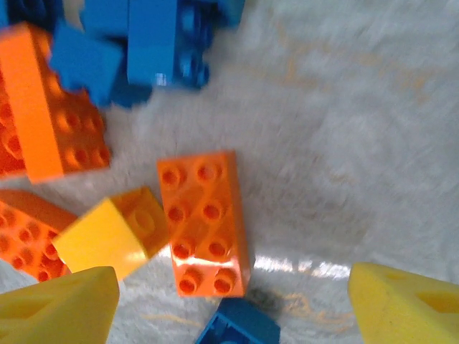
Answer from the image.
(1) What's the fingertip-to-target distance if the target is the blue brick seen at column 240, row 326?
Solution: 40 millimetres
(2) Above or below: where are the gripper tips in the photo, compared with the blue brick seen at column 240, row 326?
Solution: above
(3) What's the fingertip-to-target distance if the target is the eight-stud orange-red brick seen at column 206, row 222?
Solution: 31 millimetres
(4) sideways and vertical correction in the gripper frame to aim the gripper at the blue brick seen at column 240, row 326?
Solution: 3 millimetres right and 38 millimetres down
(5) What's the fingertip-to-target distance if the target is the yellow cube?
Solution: 57 millimetres
